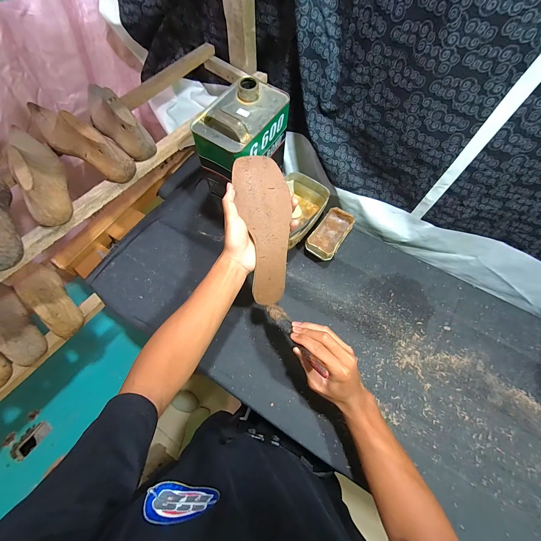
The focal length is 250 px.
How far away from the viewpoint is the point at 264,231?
38.5cm

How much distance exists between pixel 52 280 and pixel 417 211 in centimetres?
90.6

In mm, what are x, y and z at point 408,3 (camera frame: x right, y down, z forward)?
(221, -427, 397)

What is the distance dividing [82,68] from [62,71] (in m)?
0.05

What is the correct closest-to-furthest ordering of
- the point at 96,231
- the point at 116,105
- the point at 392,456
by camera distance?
the point at 392,456 → the point at 116,105 → the point at 96,231

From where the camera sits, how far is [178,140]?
0.49 metres

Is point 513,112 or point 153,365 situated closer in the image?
point 153,365

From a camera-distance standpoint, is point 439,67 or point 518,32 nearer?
point 518,32

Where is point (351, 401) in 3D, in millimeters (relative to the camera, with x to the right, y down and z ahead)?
(117, 188, 357)

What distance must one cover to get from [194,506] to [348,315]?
0.41 meters

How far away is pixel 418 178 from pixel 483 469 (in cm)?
59.1

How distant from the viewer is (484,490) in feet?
1.33

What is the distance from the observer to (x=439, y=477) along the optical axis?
1.343 feet

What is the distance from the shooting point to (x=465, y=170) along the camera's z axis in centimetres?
54.2

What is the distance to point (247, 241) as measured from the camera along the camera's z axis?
1.254ft

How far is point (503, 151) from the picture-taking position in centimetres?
48.0

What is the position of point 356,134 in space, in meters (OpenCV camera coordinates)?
(0.215, -0.339, 0.621)

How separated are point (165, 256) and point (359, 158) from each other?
1.826 feet

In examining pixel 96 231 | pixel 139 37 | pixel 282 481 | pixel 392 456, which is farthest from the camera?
pixel 139 37

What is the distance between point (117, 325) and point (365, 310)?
716mm

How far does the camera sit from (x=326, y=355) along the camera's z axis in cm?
33.8

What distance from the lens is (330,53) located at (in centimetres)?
52.6

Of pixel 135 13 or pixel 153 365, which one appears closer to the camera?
pixel 153 365
